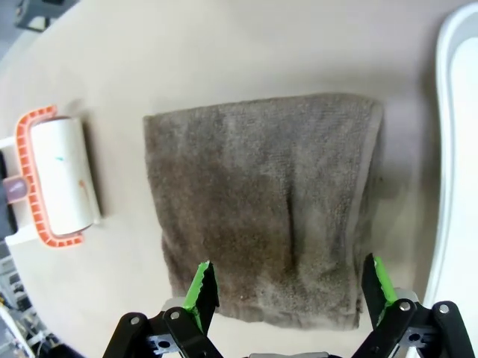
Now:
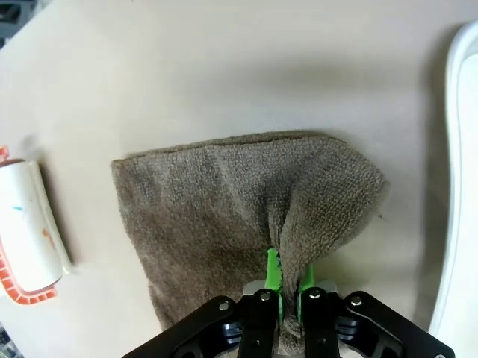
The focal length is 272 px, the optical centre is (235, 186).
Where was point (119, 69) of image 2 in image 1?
[160, 44]
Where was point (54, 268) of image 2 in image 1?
[85, 215]
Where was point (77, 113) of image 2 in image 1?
[121, 80]
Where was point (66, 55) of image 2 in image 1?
[114, 31]
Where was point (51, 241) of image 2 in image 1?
[86, 192]
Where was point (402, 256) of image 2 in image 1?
[399, 227]
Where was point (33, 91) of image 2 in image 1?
[82, 60]
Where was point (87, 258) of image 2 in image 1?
[115, 210]
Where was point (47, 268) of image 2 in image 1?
[79, 214]
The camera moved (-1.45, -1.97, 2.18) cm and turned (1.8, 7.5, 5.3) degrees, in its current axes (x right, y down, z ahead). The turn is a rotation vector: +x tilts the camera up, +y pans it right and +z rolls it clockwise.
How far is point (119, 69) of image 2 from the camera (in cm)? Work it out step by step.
Same point in image 1: (160, 44)
Lens distortion: too large to triangulate
Estimated depth ≈ 15.7 cm
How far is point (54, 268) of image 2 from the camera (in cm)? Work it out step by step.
Same point in image 1: (85, 215)
Lens distortion: too large to triangulate
Estimated depth ≈ 18.2 cm
